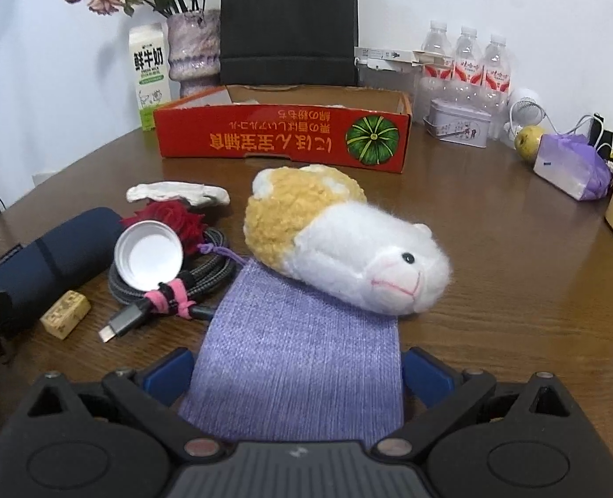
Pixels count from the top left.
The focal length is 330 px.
estimated depth of point [110, 200]:
317 millimeters.
which nearer point [424, 131] or point [565, 183]:
Point [565, 183].
estimated depth of point [480, 340]:
165 millimeters.
nearest to cam (point [149, 254]|point [190, 238]):
Point [149, 254].
est. distance point [110, 200] to point [565, 183]:
605 millimeters.
camera depth of point [392, 325]:
168 millimeters.
